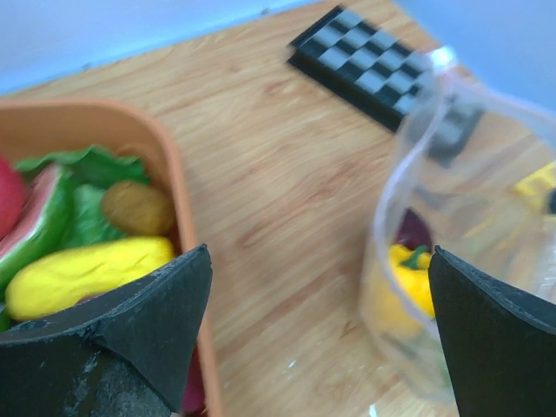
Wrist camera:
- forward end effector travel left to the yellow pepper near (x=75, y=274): 56mm
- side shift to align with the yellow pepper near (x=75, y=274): 183mm left
